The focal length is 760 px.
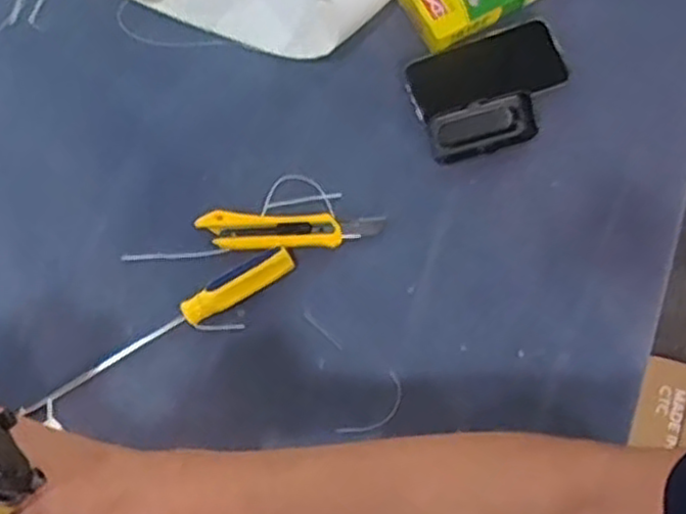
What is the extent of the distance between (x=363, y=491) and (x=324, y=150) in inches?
17.80

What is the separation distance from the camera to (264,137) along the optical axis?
779 millimetres

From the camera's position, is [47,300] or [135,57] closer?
[47,300]

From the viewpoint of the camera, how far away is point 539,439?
0.394m

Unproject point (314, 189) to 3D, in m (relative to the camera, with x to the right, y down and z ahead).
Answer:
(-0.028, -0.067, 0.771)

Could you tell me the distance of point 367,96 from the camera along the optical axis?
76.7 centimetres

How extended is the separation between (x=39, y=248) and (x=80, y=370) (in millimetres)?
131

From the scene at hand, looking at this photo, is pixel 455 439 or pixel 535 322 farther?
pixel 535 322

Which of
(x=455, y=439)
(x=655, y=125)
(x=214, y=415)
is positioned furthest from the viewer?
(x=655, y=125)

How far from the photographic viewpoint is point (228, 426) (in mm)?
710

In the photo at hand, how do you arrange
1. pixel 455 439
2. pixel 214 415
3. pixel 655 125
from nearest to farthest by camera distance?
pixel 455 439
pixel 214 415
pixel 655 125

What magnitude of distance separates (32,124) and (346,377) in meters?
0.413

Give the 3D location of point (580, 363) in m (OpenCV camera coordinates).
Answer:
(0.228, 0.102, 0.717)

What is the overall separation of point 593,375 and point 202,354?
0.374m

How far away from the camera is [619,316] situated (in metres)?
0.733

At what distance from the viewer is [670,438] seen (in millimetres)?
1394

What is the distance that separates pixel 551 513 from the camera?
0.374m

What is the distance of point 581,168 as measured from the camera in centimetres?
78.7

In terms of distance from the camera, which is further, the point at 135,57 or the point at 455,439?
the point at 135,57

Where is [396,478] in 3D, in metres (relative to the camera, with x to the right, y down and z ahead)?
(0.027, 0.112, 0.376)

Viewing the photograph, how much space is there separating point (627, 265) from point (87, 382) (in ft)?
1.763

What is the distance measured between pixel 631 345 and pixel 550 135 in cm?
23.1

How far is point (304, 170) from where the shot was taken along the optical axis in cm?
77.1
